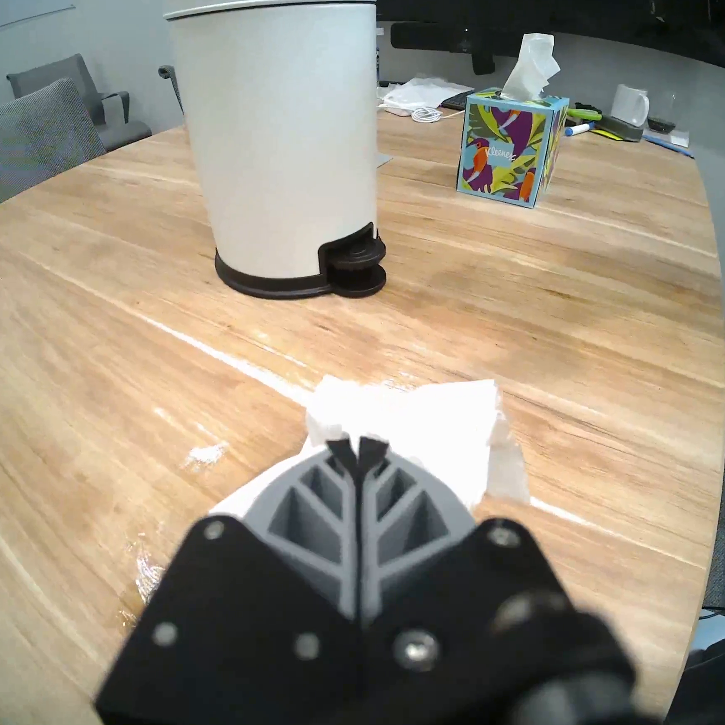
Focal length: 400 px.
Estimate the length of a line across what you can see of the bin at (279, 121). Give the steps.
Physical size: about 15.8 cm
Edges: (187, 128), (376, 121)
Size in pixels = sqrt((376 - 187)^2 + (128 - 121)^2) = 189 px
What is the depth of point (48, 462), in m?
0.250
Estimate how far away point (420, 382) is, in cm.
30.1
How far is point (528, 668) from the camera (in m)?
0.044
